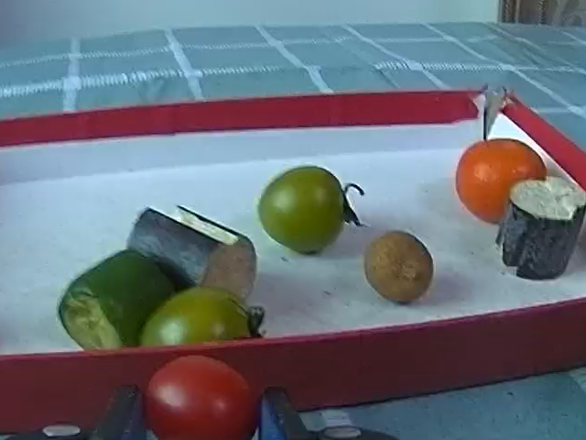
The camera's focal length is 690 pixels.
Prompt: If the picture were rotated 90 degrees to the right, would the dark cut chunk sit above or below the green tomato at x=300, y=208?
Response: Below.

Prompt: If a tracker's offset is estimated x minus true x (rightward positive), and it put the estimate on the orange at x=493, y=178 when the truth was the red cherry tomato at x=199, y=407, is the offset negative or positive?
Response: Positive.

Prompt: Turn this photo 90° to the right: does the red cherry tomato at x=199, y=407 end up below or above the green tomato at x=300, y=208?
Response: Above.

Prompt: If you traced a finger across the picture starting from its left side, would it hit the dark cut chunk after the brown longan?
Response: Yes.

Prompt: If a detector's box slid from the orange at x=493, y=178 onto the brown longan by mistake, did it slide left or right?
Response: Left.

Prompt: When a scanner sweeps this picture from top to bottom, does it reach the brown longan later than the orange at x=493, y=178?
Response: Yes.

